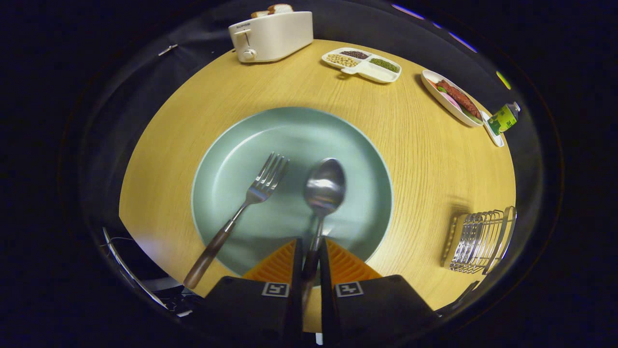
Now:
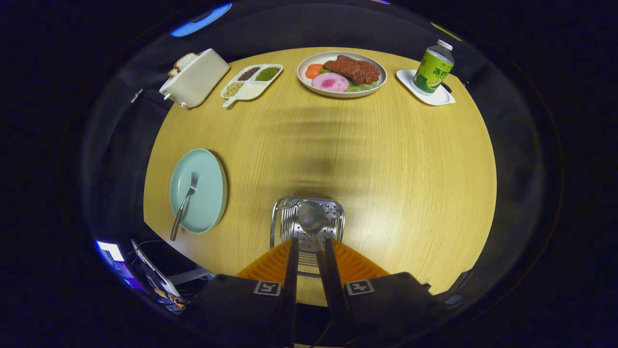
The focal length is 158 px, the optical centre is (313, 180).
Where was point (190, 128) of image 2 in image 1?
[256, 84]
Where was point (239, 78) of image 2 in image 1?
[344, 54]
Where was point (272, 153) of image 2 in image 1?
[429, 158]
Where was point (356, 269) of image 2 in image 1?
on the gripper
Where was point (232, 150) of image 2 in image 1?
[370, 135]
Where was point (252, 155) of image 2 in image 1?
[406, 152]
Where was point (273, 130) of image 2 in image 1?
[423, 130]
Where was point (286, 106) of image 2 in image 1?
[423, 108]
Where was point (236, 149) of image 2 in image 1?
[378, 136]
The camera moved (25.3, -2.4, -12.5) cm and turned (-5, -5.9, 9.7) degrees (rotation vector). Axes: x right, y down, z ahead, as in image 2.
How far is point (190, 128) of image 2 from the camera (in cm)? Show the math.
Match in image 1: (256, 84)
Lens distortion: too large to triangulate
Estimated depth ≈ 34.8 cm
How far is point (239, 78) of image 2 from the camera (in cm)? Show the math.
Match in image 1: (344, 54)
Lens distortion: too large to triangulate
Estimated depth ≈ 33.4 cm
